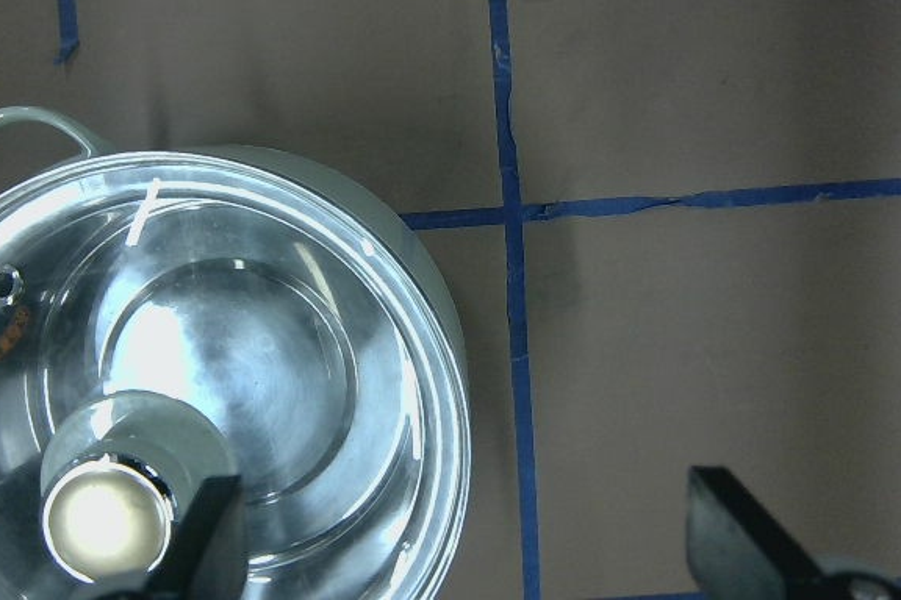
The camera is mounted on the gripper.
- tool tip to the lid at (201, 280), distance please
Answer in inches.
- about 9.7in
